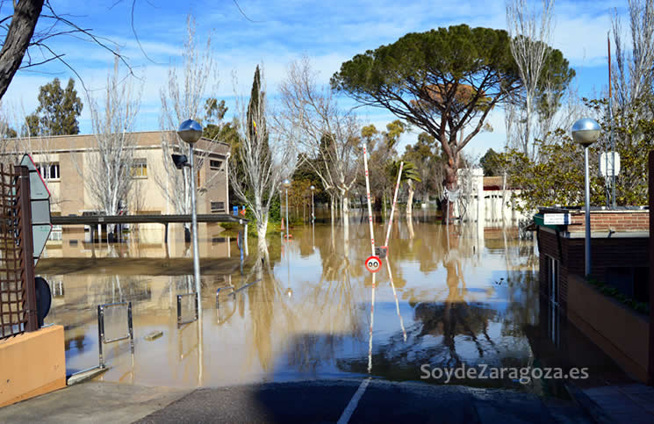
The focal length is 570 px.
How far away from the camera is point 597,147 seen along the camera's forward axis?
18.9 m

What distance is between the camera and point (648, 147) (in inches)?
591

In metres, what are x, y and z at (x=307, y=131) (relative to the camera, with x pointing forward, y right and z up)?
(44.00, -1.48, 6.21)

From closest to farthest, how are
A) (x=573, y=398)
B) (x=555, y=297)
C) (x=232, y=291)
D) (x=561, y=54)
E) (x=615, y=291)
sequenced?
(x=573, y=398), (x=615, y=291), (x=555, y=297), (x=232, y=291), (x=561, y=54)

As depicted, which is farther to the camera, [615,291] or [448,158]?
[448,158]

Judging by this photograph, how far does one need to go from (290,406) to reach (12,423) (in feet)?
8.47

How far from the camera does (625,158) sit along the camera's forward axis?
15375mm

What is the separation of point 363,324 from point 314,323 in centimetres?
97

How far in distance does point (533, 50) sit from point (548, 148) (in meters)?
13.1

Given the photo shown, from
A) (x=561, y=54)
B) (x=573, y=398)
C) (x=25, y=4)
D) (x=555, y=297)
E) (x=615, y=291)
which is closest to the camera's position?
(x=25, y=4)

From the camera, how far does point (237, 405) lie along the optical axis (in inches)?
236

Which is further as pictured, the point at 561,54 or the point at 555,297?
the point at 561,54

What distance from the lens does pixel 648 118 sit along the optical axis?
1884 centimetres

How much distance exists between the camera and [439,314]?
11992 mm

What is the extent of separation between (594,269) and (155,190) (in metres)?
36.2

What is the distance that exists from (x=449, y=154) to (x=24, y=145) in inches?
1216

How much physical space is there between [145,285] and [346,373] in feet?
34.2

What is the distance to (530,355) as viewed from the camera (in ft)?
28.8

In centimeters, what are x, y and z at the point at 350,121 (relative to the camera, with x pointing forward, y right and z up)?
(4431, 183, 700)

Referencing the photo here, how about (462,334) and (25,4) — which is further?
(462,334)

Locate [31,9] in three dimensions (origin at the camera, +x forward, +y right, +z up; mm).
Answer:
(5262, -2719, 1864)

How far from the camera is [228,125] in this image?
69938mm

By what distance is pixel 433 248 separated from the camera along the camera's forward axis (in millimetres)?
25672
